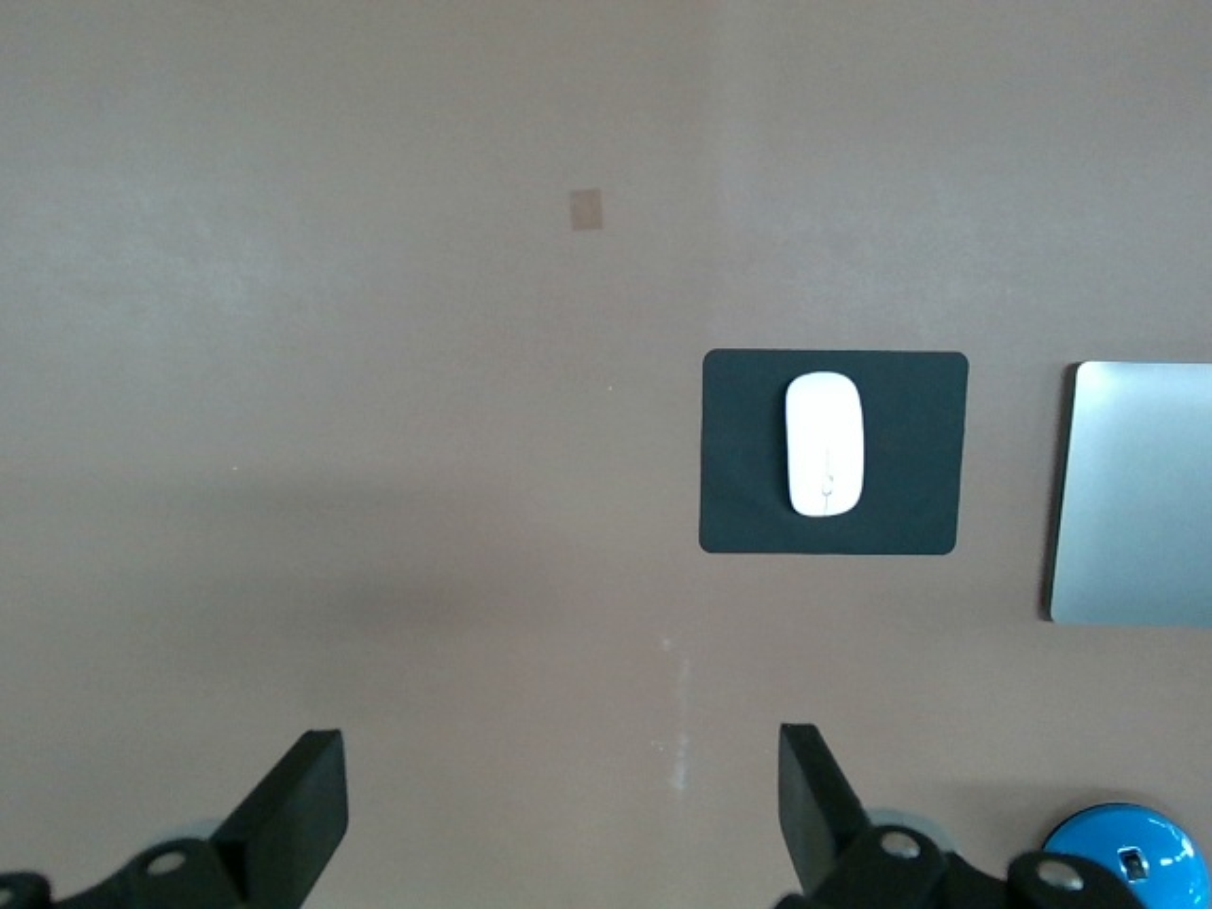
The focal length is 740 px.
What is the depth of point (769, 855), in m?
0.64
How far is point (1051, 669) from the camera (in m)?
0.61
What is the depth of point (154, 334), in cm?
57.2
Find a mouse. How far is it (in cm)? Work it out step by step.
Position in the image: (826, 444)
Edge pixels: (822, 371), (828, 515)
Size in pixels = sqrt((828 - 822)^2 + (515 - 371)^2) = 144 px
True size: about 11.3 cm
Distance = focal length * true size / size in pixels = 740 * 11.3 / 144 = 58.1 cm
